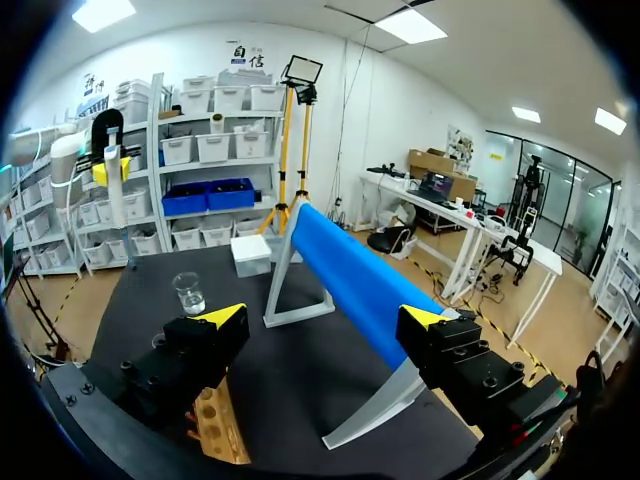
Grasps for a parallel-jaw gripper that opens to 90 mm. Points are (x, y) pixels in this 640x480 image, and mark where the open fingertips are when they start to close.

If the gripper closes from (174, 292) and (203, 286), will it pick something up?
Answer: Yes

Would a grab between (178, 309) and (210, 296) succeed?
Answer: No

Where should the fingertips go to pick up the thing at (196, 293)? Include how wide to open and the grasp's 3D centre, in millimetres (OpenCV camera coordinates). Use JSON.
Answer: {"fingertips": [[172, 295], [205, 284]], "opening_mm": 90, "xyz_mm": [-313, 131, 402]}

